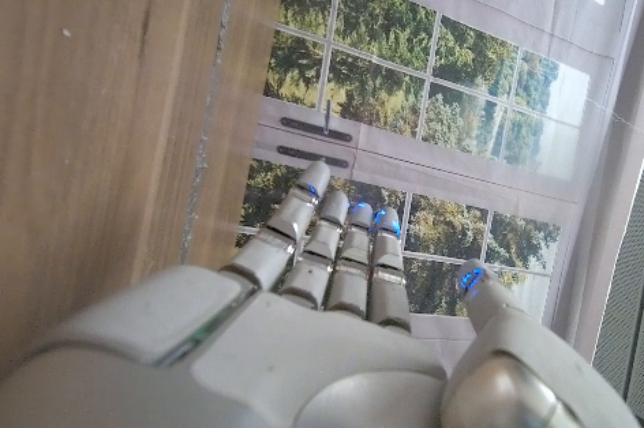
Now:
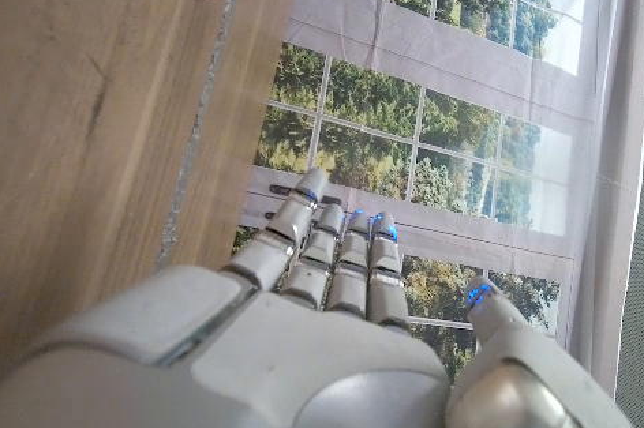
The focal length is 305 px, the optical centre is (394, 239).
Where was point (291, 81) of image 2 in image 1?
[299, 2]
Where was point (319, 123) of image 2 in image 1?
[329, 51]
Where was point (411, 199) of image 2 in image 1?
[421, 137]
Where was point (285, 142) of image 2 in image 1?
[295, 72]
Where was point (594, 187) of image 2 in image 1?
[606, 131]
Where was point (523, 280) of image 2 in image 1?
[525, 222]
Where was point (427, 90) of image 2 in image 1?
[443, 17]
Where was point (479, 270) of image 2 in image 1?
[485, 211]
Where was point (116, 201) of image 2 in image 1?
[162, 122]
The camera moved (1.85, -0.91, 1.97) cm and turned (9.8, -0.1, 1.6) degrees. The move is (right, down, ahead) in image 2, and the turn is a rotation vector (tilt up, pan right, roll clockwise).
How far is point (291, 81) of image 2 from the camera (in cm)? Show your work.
In image 1: (299, 2)
Lens distortion: small, but non-square pixels can throw off triangulation
Estimated depth ≈ 56.4 cm
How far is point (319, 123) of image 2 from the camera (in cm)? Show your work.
In image 1: (329, 51)
Lens distortion: small, but non-square pixels can throw off triangulation
Estimated depth ≈ 57.3 cm
